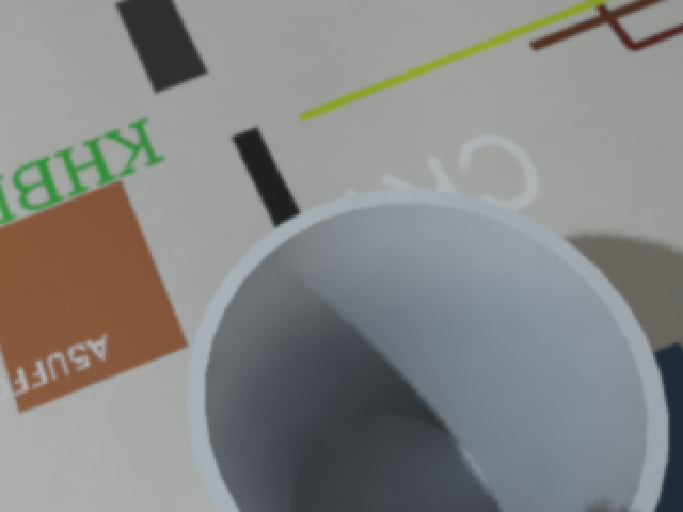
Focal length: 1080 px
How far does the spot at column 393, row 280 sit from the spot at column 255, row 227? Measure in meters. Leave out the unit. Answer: 0.090
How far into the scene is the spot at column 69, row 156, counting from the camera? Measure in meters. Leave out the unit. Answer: 0.318
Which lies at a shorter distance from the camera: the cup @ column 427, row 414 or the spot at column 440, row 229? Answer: spot at column 440, row 229
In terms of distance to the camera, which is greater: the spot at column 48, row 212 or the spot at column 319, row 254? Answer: spot at column 48, row 212
